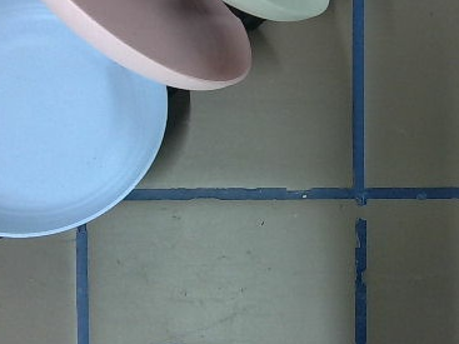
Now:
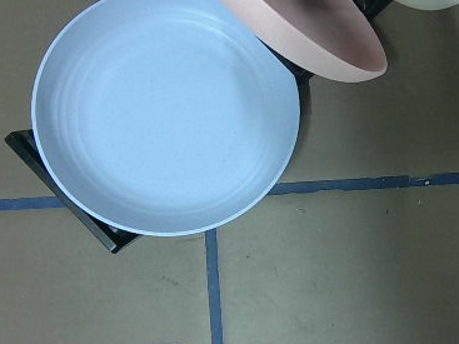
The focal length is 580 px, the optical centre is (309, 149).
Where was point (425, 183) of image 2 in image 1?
[303, 196]
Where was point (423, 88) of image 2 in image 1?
[305, 99]
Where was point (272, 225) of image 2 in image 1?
[144, 231]
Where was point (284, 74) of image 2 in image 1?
hidden
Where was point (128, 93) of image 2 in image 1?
out of view
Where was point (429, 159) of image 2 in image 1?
[308, 172]
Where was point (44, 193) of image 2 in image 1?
out of view
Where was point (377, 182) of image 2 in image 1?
[254, 192]
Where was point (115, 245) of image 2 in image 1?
out of view
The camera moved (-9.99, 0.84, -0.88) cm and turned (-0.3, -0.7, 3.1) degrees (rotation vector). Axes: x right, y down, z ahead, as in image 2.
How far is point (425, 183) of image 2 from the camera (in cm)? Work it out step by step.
Same point in image 1: (303, 196)
Lens distortion: small
Without the rotation = (303, 196) rotated by (0.3, 0.7, -3.1) degrees = (313, 193)
Shift in x = 313 − 425 = -112 px
Pixels from centre = 313 − 309 = 4 px
Depth = (focal length × move right − pixels from centre × move ahead) / shift = (580 × (-9.99) − 4 × (-0.88)) / (-112) = (-5794.2 − (-3.52)) / (-112) = -5790.68 / (-112) = 51.7 cm
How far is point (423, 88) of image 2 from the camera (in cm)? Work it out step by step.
Same point in image 1: (305, 99)
Lens distortion: small
Without the rotation = (305, 99) rotated by (0.3, 0.7, -3.1) degrees = (309, 96)
Shift in x = 309 − 423 = -114 px
Pixels from centre = 309 − 309 = 0 px
Depth = (focal length × move right − pixels from centre × move ahead) / shift = (580 × (-9.99) − 0 × (-0.88)) / (-114) = (-5794.2 − 0) / (-114) = -5794.2 / (-114) = 50.8 cm
